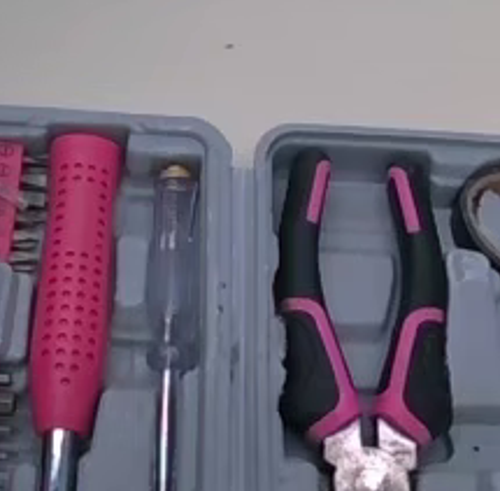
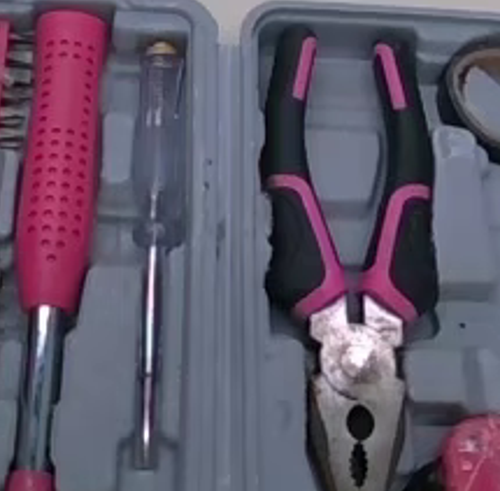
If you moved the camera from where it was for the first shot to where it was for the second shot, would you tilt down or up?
Down.
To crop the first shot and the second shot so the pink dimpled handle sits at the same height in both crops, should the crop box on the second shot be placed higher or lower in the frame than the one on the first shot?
Higher.
